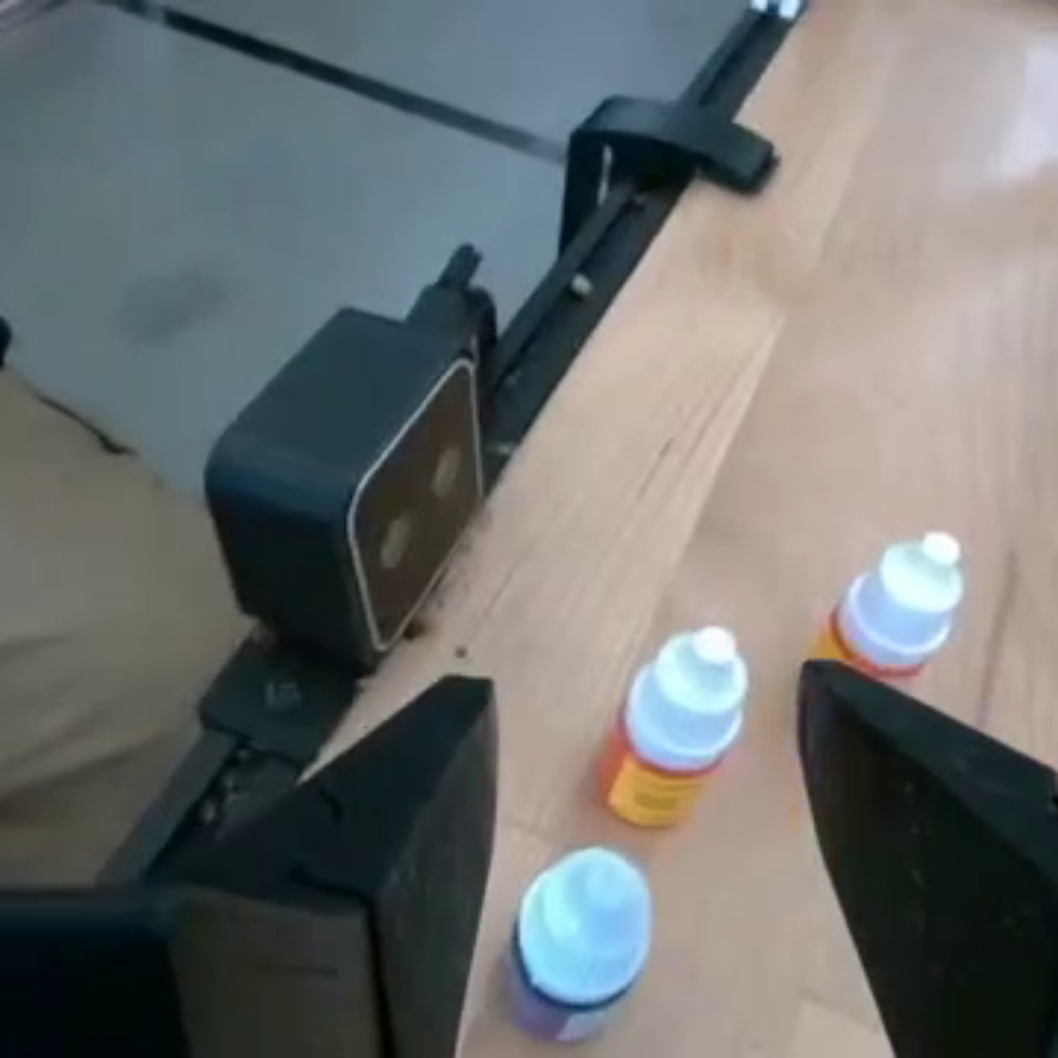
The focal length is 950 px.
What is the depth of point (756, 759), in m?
0.178
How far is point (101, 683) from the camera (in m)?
0.401
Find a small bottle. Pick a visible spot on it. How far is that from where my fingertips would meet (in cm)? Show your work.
Where the fingertips would meet: pixel (652, 697), depth ≈ 10.9 cm
Small bottle: pixel (683, 718), depth ≈ 14.1 cm
Forward = object depth − fingertip depth = 14.1 − 10.9 = 3.2 cm
Right of the fingertips ≈ 0.8 cm
Down from the fingertips ≈ 0.9 cm
Distance = √(forward² + right² + down²) = √(3.2² + 0.8² + 0.9²) = 3.4 cm
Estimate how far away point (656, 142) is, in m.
0.295
